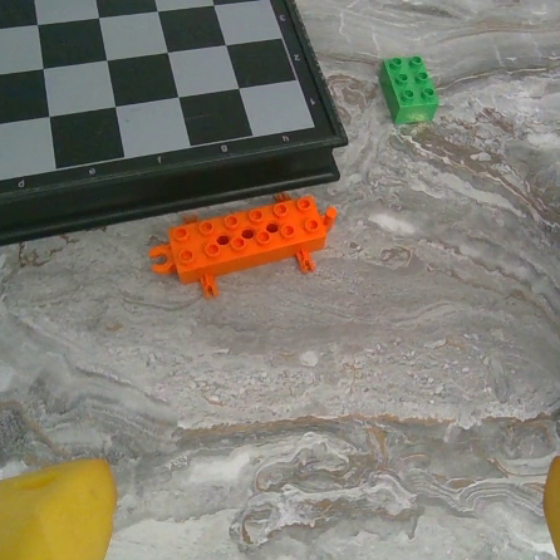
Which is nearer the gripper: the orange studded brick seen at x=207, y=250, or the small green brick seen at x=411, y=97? The orange studded brick
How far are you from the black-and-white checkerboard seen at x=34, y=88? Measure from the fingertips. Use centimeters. 33.2 centimetres
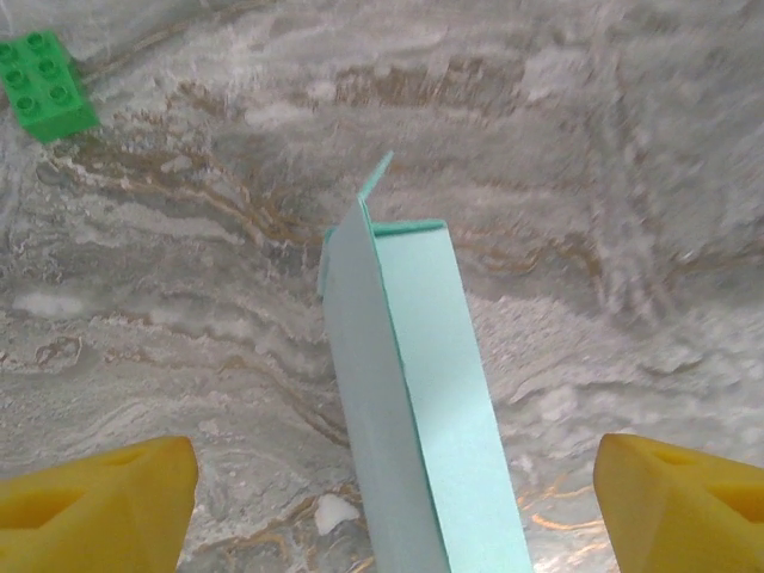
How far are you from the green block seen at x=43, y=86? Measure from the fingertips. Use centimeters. 26.9 centimetres
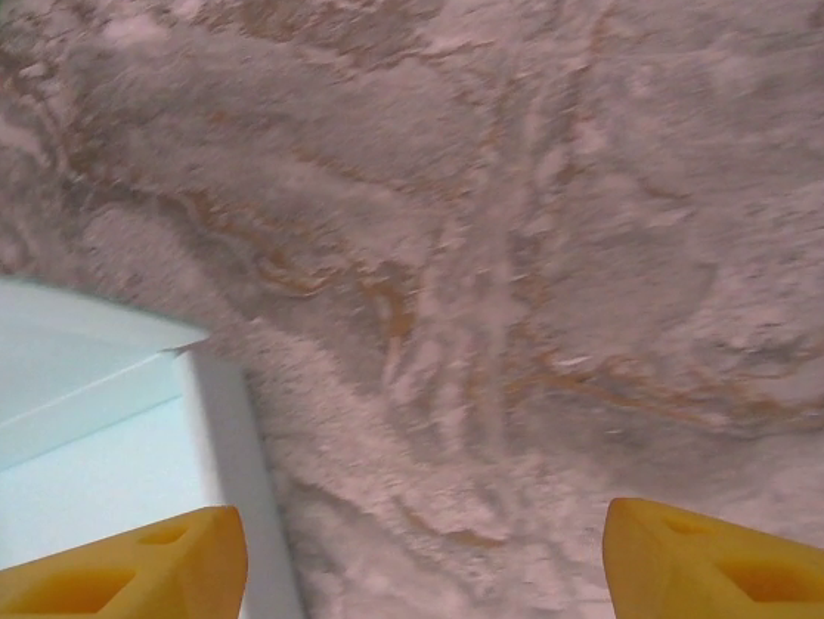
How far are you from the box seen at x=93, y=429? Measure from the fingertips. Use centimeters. 19.7 centimetres
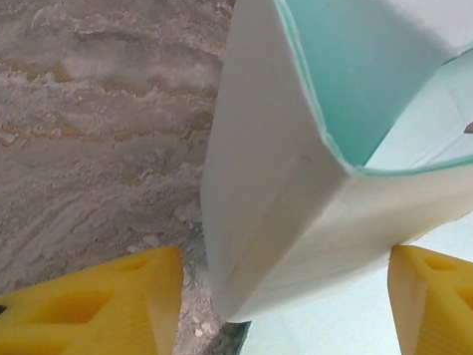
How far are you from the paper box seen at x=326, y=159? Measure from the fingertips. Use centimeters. 4.8 centimetres
